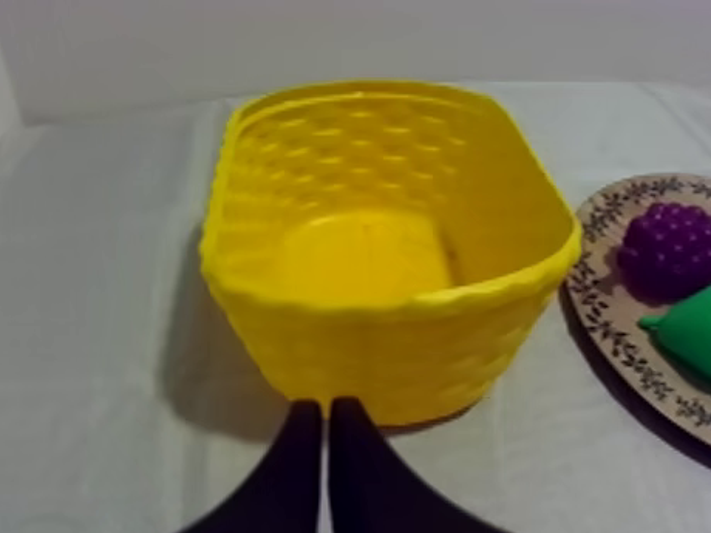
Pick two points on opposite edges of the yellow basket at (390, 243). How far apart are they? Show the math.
True size ≈ 17.8 cm
Edges: (210, 208), (554, 287)
Size in the image = sqrt((554 - 210)^2 + (287 - 208)^2) = 353 px
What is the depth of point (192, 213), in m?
0.504
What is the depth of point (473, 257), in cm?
41.4
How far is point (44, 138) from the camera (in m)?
0.645
